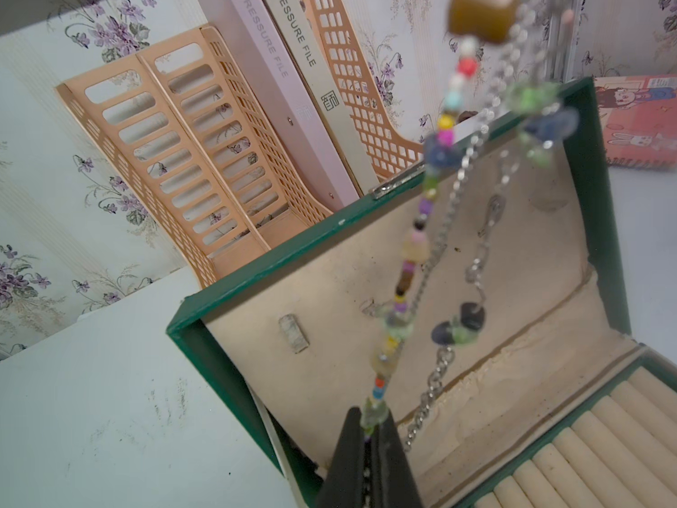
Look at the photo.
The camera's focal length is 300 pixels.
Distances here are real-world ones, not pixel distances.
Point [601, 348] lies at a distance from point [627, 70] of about 655 mm.
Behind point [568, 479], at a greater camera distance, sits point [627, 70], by 372 mm.
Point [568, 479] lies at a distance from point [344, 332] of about 153 mm.
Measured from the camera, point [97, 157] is 483 mm away.
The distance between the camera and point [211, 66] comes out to 420 mm.
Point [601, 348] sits 191 mm from the camera.
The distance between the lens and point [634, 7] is 486 mm.
